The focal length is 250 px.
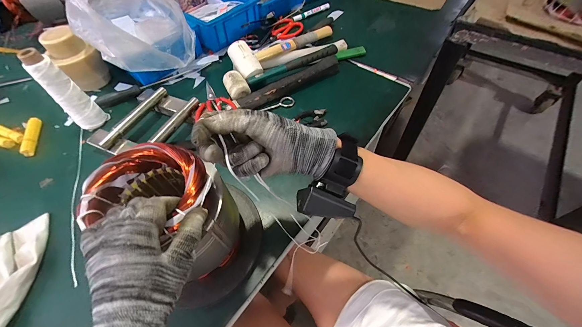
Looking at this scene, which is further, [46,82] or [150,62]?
[150,62]

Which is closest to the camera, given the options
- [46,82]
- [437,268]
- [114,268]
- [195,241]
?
[114,268]

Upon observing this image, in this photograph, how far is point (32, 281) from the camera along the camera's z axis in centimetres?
37.2

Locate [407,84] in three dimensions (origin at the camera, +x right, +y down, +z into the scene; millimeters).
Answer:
(273, -187, 592)

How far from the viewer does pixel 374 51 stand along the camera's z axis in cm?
79.2

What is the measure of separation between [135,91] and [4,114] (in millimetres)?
345

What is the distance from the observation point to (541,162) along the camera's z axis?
1.365m

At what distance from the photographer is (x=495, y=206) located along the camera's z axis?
0.294 metres

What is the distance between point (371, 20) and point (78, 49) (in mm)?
775

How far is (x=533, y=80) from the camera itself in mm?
1386

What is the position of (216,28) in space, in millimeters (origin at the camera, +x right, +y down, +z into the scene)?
(-188, -344, 640)

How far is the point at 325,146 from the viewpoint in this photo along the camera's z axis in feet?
0.914

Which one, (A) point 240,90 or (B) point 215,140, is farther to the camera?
(A) point 240,90

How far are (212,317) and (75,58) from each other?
2.045 ft

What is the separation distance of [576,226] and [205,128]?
1.068 metres

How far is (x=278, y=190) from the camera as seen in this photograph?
456 millimetres

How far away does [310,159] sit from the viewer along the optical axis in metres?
0.284

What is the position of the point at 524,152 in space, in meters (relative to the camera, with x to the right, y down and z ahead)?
(1.255, -0.058, 1.351)

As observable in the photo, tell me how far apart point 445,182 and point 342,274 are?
0.314 m

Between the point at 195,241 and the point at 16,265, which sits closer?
the point at 195,241

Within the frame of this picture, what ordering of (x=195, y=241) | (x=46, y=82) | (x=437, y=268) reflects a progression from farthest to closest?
(x=437, y=268)
(x=46, y=82)
(x=195, y=241)

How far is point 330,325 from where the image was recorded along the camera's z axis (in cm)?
51.0

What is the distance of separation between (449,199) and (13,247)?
64.4 centimetres
